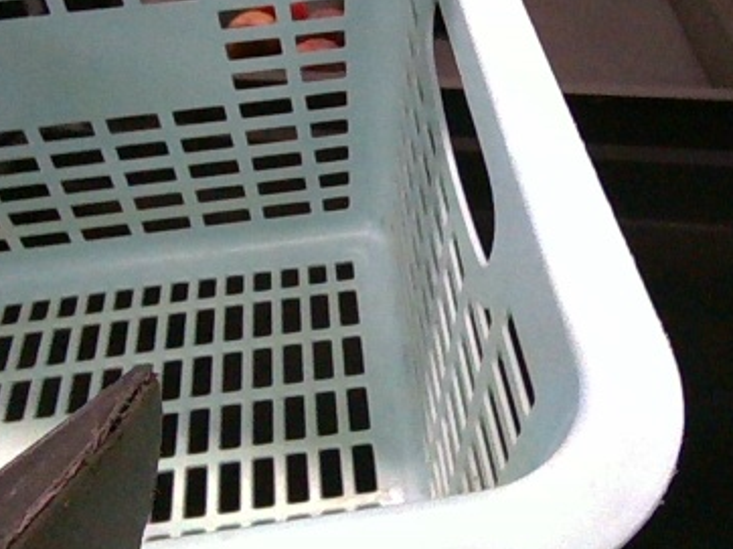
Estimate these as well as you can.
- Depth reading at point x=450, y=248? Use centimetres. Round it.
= 25
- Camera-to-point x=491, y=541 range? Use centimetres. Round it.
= 13
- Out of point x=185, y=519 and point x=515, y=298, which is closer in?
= point x=515, y=298
